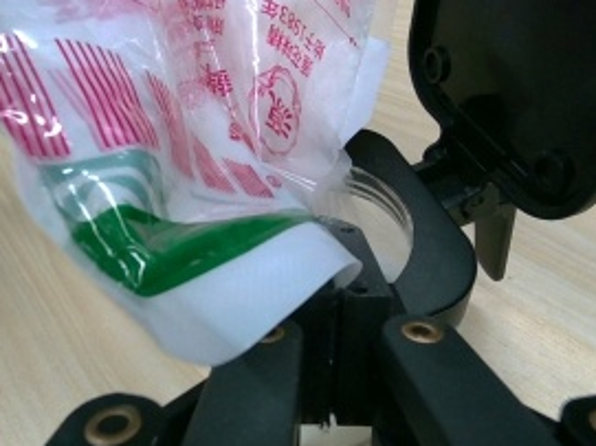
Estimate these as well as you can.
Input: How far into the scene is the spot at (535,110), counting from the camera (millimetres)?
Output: It's about 109 mm away.
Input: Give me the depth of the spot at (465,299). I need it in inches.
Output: Around 4.6 in.
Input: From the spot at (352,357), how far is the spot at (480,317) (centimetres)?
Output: About 13.5 cm apart.
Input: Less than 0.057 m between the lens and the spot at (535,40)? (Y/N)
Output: N
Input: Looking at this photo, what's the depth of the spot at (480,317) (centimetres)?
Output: 19.7 cm from the camera.
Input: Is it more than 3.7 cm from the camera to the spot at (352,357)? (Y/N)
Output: Y
